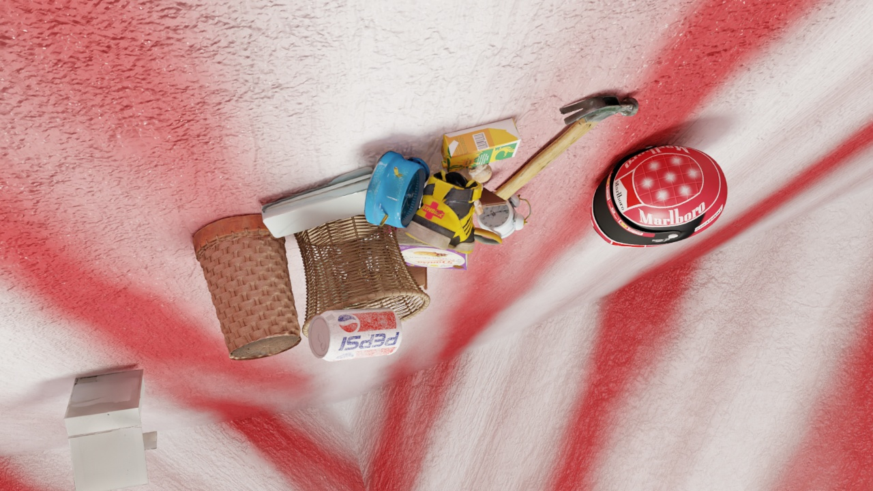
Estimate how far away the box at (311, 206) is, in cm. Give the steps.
Edges: (263, 221), (370, 179)
Physical size: about 18.8 cm
Apparent size = sqrt((370 - 263)^2 + (221 - 179)^2) = 115 px
Focal length: about 630 px
Depth = focal length * physical size / apparent size = 630 * 18.8 / 115 = 103.0 cm
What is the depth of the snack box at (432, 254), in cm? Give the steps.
Edges: (398, 242), (466, 268)
Physical size: about 15.1 cm
Apparent size = sqrt((466 - 398)^2 + (268 - 242)^2) = 73 px
Depth = focal length * physical size / apparent size = 630 * 15.1 / 73 = 130.3 cm
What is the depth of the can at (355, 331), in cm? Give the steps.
Edges: (308, 337), (402, 329)
Physical size: about 15.0 cm
Apparent size = sqrt((402 - 308)^2 + (337 - 329)^2) = 94 px
Depth = focal length * physical size / apparent size = 630 * 15.0 / 94 = 100.5 cm
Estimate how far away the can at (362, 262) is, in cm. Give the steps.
Edges: (329, 267), (403, 264)
Physical size: about 15.4 cm
Apparent size = sqrt((403 - 329)^2 + (267 - 264)^2) = 74 px
Depth = focal length * physical size / apparent size = 630 * 15.4 / 74 = 131.1 cm
